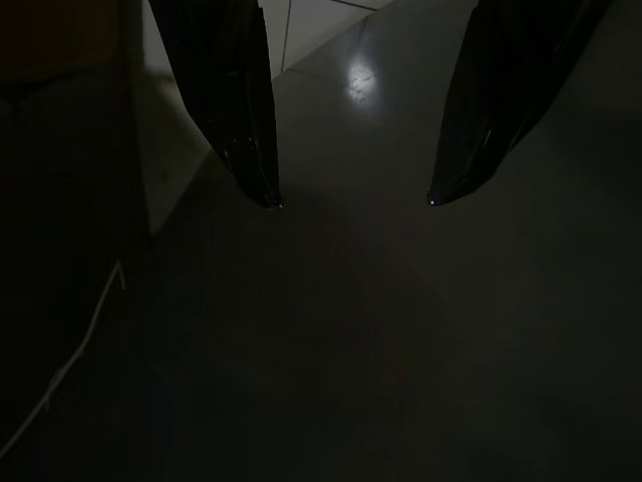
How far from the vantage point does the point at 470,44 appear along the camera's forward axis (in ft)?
0.273

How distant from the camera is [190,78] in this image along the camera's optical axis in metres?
0.072

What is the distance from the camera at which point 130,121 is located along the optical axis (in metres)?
0.858

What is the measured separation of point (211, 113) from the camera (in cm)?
7.7

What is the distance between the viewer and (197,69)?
7.0cm

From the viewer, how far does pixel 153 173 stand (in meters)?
0.903

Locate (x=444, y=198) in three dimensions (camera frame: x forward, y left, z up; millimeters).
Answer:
(104, -33, 14)

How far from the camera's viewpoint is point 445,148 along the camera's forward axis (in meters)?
0.100

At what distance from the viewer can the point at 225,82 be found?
0.235 ft

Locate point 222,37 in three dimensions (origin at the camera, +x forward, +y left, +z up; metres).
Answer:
(0.069, 0.017, 0.038)

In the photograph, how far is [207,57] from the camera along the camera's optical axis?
68 millimetres

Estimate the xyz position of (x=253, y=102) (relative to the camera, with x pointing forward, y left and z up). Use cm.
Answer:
(7.8, 1.3, 2.9)
